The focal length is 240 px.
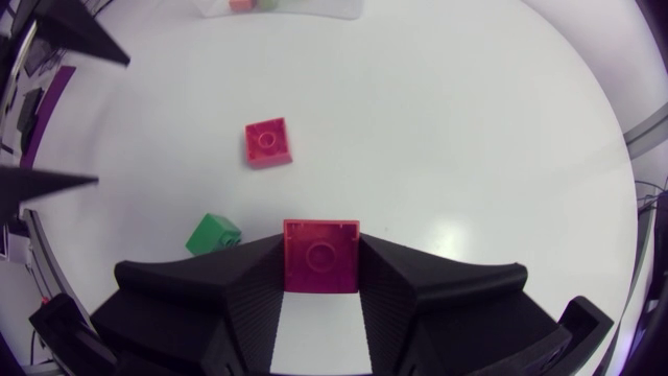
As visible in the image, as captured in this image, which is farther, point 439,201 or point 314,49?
point 314,49

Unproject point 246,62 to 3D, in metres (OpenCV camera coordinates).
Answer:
(-0.083, -0.122, 0.224)

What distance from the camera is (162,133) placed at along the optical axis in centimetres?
20.4

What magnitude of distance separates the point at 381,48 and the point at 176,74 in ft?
0.785

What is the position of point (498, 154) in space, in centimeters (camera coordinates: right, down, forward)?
(17.0, -2.2, 18.7)

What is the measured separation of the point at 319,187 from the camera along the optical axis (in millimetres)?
183

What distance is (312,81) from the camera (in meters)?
0.212

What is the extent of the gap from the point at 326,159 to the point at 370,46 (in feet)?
0.455

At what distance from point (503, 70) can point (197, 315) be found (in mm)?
352

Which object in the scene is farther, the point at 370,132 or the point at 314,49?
the point at 314,49

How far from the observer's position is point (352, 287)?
9.1 centimetres

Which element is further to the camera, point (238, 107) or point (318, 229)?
point (238, 107)

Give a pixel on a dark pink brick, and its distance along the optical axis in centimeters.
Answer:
[320, 256], 9.3 centimeters

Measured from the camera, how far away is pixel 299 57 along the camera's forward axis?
22.2 centimetres

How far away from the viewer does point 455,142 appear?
0.626 ft

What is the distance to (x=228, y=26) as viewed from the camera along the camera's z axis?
0.246 metres

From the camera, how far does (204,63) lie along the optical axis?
22.9 cm

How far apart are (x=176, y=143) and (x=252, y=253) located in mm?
189
